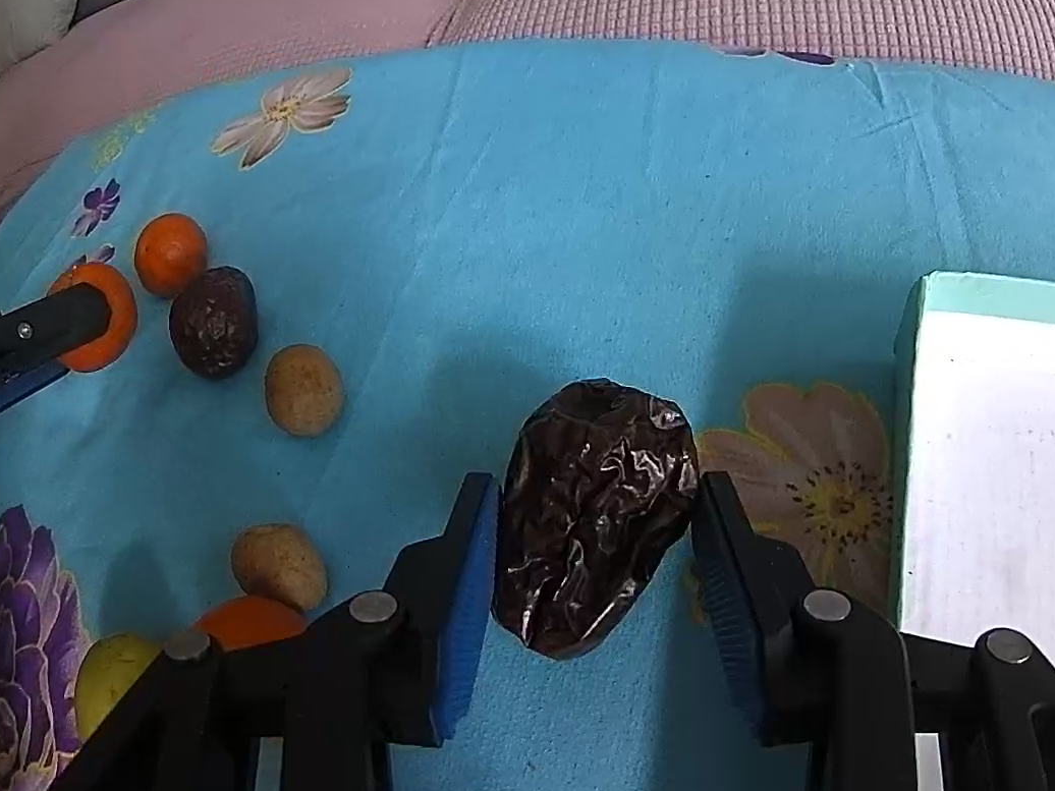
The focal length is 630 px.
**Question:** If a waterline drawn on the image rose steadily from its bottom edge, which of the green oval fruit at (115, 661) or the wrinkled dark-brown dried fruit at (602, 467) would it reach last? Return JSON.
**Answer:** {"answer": "the wrinkled dark-brown dried fruit"}

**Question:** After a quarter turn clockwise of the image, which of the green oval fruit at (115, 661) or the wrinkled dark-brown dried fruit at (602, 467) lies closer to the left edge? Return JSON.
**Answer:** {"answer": "the green oval fruit"}

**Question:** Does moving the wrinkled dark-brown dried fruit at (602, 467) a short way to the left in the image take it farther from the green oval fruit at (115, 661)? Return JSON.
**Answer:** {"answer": "no"}

